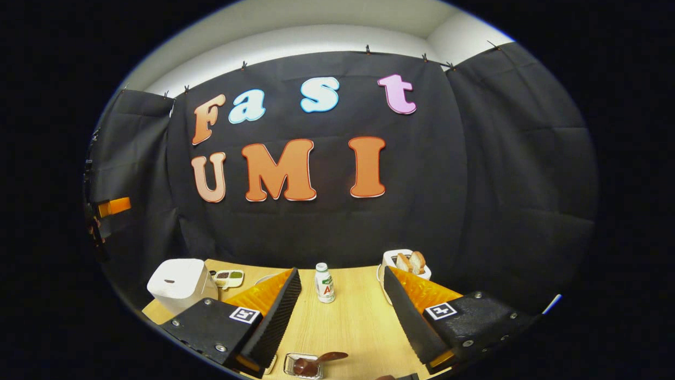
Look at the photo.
Query: Need depth of the small bottle located at column 325, row 284 from the camera. Round it.
Result: approximately 47cm
Query: At what distance from the camera does the toaster located at column 388, row 259 appear? Round it.
Result: approximately 52cm
Query: What's the distance from my viewpoint to the surface at column 475, row 118? Round it.
Result: approximately 62cm
Query: How far into the scene is the surface at column 249, row 97, counting from the camera? Round it.
Result: approximately 71cm
